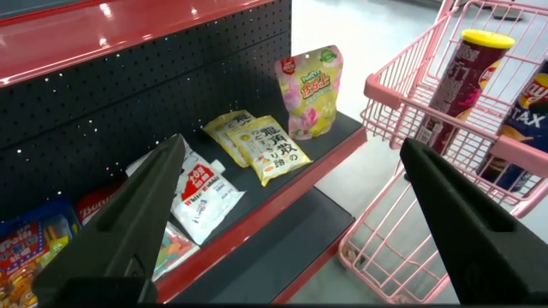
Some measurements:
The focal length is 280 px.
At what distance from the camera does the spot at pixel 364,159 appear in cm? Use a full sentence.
The range from the camera to the spot at pixel 364,159 is 130.0 cm.
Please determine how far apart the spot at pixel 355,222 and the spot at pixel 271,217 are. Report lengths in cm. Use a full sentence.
Going straight from the spot at pixel 355,222 to the spot at pixel 271,217 covers 41.5 cm.
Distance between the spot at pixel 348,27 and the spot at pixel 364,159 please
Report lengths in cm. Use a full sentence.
Measured in 3D, the distance from the spot at pixel 348,27 to the spot at pixel 364,159 is 181.9 cm.
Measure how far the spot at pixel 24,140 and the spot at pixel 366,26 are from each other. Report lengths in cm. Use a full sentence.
As the crow flies, the spot at pixel 24,140 to the spot at pixel 366,26 is 279.7 cm.
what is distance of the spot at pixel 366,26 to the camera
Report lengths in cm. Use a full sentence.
Relative to the camera, the spot at pixel 366,26 sits at a depth of 260.7 cm.
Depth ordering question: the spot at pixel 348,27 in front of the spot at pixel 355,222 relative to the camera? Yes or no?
No
